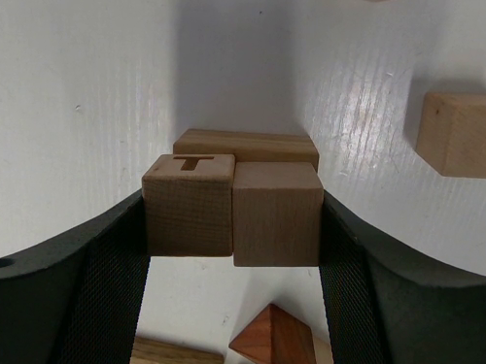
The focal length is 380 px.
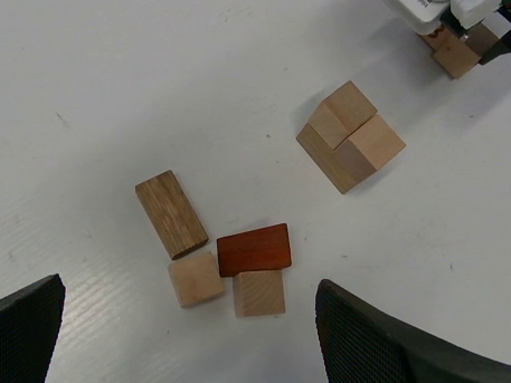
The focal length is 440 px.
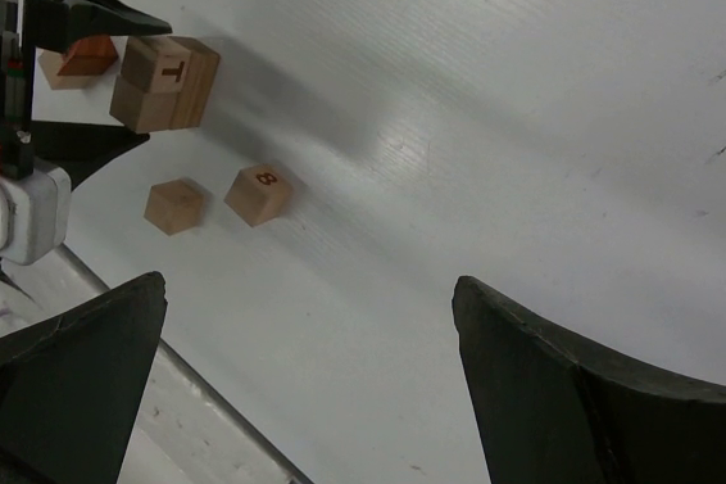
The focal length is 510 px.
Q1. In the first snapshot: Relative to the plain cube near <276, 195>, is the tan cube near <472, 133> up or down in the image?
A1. Up

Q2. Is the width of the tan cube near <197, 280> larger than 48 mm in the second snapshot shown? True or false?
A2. False

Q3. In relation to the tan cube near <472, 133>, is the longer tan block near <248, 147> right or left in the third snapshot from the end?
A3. Left

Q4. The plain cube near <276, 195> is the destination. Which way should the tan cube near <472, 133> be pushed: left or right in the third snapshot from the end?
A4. Left

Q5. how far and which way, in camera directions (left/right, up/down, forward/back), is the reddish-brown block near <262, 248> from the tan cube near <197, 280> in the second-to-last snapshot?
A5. 45 mm to the right / 21 mm up / 10 mm forward

